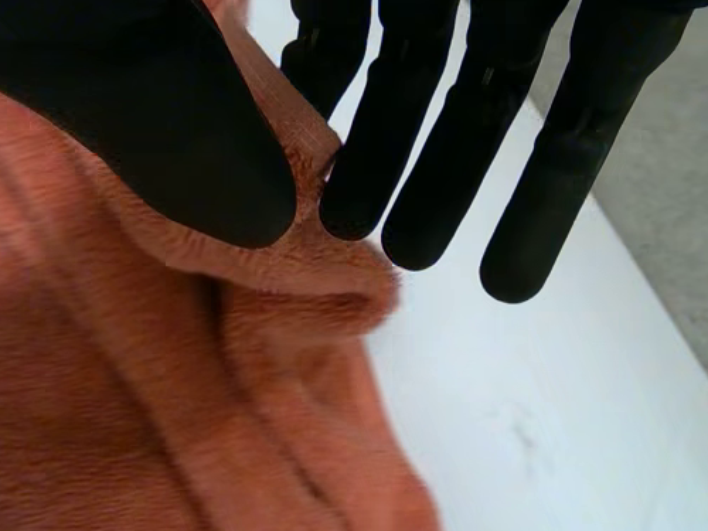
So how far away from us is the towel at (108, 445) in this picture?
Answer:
Around 169 millimeters.
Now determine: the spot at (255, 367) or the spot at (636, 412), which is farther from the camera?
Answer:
The spot at (636, 412) sits farther back.
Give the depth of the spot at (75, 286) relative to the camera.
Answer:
I'd say 187 millimeters.
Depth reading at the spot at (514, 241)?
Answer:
It's 123 millimeters away.
